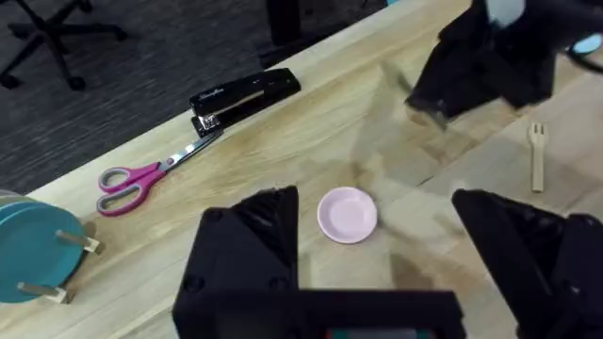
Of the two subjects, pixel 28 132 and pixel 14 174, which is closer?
pixel 14 174

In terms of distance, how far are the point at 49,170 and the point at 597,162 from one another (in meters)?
1.918

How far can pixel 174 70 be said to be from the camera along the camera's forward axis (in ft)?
5.940

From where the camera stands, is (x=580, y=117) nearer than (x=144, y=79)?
Yes

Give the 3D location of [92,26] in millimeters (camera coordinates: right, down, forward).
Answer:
(-1118, -793, 1860)

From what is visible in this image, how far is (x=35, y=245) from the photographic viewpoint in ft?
1.318

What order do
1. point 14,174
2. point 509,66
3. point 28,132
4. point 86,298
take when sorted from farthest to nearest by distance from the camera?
point 28,132 > point 14,174 > point 86,298 > point 509,66

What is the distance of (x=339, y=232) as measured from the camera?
0.451 m

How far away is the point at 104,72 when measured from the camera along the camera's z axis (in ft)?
6.049

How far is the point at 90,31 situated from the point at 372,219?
2051mm

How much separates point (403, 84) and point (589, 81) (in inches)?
11.24

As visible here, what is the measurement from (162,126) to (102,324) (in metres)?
0.296

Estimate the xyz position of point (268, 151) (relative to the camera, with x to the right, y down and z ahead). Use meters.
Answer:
(-0.047, -0.033, 0.524)

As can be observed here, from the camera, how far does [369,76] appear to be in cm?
57.6

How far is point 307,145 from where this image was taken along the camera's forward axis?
1.716 feet

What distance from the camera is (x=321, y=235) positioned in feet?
1.497

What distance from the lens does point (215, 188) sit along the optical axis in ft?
1.642

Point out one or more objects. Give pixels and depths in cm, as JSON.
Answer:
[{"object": "black stapler", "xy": [243, 97], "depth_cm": 52.7}, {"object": "teal disc", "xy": [33, 247], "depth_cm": 40.0}, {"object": "pink plate", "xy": [348, 214], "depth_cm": 46.3}, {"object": "fork", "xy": [537, 155], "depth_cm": 48.2}]
